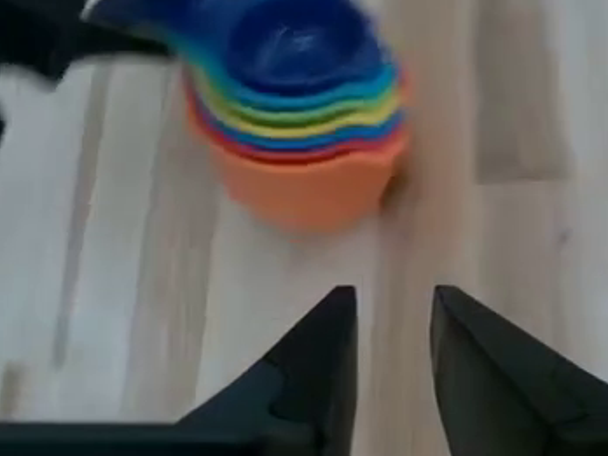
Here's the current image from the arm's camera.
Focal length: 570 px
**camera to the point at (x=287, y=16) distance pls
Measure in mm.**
214 mm

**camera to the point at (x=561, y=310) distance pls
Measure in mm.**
211 mm

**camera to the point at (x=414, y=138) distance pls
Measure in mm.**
256 mm

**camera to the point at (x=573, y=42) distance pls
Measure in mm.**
232 mm

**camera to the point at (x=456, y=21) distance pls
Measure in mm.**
260 mm

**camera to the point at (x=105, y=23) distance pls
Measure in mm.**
228 mm

